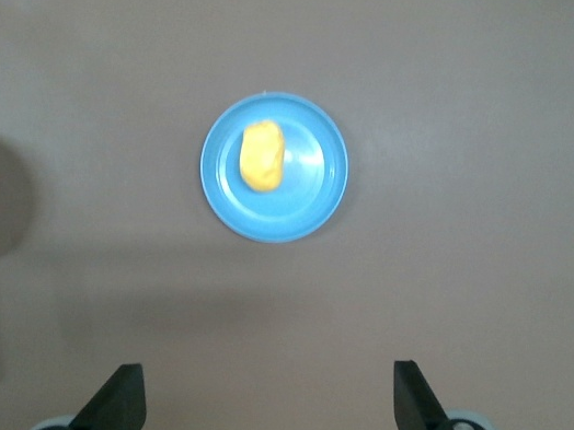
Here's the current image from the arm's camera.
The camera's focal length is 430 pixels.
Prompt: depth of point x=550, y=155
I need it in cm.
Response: 57.6

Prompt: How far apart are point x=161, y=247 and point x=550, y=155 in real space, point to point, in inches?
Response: 22.0

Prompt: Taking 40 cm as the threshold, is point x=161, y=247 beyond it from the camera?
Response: yep

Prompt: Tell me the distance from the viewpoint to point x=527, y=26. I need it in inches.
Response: 22.2

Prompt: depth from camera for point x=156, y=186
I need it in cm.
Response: 59.7

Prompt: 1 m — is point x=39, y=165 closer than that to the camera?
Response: yep

